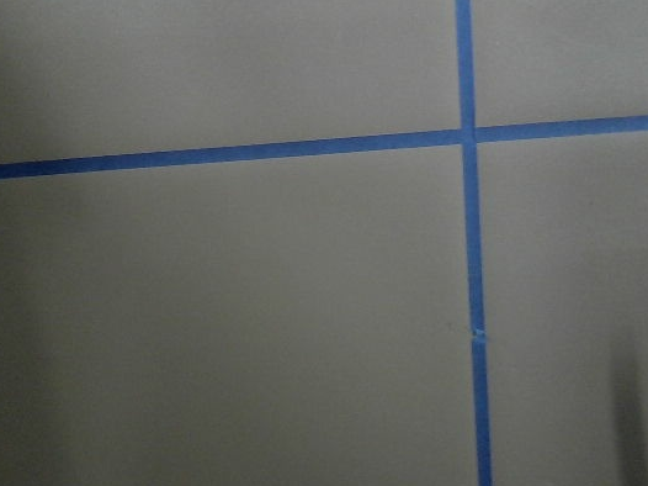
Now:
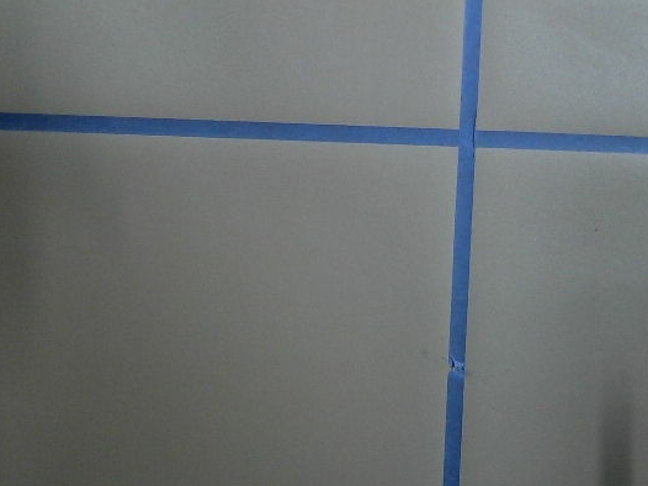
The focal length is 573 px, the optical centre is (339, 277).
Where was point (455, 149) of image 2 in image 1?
[458, 147]
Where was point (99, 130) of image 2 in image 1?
[156, 165]
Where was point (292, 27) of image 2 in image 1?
[307, 58]
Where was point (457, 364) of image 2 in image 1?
[478, 332]
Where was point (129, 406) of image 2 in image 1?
[206, 390]
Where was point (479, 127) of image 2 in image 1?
[478, 125]
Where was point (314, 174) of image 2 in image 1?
[339, 182]
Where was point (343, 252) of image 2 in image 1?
[370, 246]
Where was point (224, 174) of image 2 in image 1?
[263, 190]
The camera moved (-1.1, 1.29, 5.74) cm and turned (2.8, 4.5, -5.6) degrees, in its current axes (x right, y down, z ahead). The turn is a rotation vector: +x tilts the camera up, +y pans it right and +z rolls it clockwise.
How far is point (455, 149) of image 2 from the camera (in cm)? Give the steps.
Match in image 1: (458, 147)
Lens distortion: small
Without the rotation = (458, 147) rotated by (-2.8, -4.5, 5.6) degrees = (421, 187)
Disparity in y = 187 - 149 = 38 px
Pixels from centre = 187 - 277 = -90 px
Depth = (focal length * move down - pixels from centre * move ahead) / disparity = (573 * 1.29 - (-90) * 5.74) / 38 = (739.17 - (-516.6)) / 38 = 1255.77 / 38 = 33.0 cm
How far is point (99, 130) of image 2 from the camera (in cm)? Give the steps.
Match in image 1: (156, 165)
Lens distortion: small
Without the rotation = (156, 165) rotated by (-2.8, -4.5, 5.6) degrees = (118, 171)
Disparity in y = 171 - 130 = 41 px
Pixels from centre = 171 - 277 = -106 px
Depth = (focal length * move down - pixels from centre * move ahead) / disparity = (573 * 1.29 - (-106) * 5.74) / 41 = (739.17 - (-608.44)) / 41 = 1347.61 / 41 = 32.9 cm
